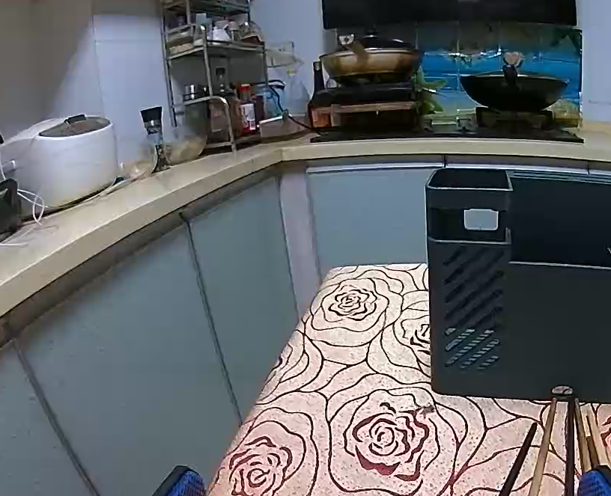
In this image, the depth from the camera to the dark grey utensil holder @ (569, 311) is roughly 0.275 m.
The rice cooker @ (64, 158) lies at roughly 0.922 m from the camera.
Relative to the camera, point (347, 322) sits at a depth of 0.477 m.
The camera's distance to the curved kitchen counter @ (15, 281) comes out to 0.491 m.
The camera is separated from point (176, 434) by 0.790 m.
